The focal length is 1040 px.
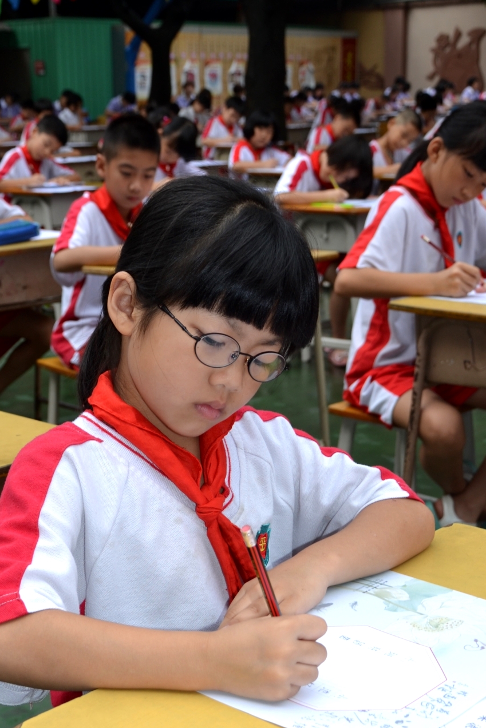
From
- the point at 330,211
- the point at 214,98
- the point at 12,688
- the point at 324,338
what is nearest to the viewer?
the point at 12,688

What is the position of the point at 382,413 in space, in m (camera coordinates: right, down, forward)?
(0.37, 0.13, 2.78)

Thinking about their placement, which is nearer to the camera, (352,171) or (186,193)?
(186,193)

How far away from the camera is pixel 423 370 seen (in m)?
2.67

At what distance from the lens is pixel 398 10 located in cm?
2451

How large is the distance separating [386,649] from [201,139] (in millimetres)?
11638

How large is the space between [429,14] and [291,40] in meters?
3.24

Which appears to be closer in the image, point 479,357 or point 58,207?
point 479,357

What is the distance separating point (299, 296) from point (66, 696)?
499 mm

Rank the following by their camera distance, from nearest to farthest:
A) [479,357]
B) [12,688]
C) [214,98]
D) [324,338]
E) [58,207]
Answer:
1. [12,688]
2. [479,357]
3. [324,338]
4. [58,207]
5. [214,98]

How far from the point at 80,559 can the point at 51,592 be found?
0.11 m

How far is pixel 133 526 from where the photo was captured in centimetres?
105

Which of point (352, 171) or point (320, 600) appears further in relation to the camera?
point (352, 171)

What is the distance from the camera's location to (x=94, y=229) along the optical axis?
354cm

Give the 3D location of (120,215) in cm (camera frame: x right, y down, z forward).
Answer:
(-42, -51, 360)

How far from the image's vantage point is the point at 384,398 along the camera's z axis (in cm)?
278

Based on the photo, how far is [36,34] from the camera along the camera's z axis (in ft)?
66.4

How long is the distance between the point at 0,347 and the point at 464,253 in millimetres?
1834

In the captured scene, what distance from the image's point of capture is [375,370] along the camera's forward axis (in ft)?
9.39

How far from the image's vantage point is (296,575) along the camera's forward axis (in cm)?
107

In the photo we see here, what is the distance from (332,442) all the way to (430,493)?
2.22 ft

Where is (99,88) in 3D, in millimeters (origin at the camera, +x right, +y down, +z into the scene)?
(-2859, -5451, 20973)

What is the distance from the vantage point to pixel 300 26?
24.8 metres
